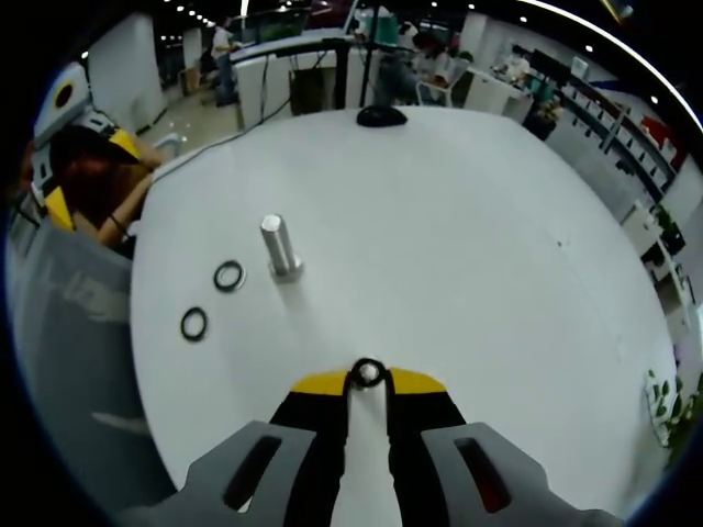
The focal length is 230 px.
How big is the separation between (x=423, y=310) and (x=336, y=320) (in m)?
0.078

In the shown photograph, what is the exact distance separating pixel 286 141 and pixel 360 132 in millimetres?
136

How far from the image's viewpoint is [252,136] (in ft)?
1.159

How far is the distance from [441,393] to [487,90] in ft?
10.438

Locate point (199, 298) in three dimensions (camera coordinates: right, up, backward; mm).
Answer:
(-156, -29, -189)

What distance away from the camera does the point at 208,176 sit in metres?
0.287

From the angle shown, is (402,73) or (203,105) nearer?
(402,73)

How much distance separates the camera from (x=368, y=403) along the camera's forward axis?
6.25 inches

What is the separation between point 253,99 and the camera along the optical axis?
1.489 metres

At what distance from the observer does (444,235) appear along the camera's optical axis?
0.255 m

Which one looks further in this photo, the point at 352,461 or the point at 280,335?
the point at 280,335

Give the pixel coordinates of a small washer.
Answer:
(367, 374)

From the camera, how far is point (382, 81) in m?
1.435

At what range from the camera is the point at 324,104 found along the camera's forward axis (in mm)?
1764

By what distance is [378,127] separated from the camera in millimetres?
393

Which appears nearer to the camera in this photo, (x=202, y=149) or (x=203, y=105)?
(x=202, y=149)

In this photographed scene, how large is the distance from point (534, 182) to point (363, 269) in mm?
445

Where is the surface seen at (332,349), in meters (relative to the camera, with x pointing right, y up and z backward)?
(-0.021, -0.065, -0.180)
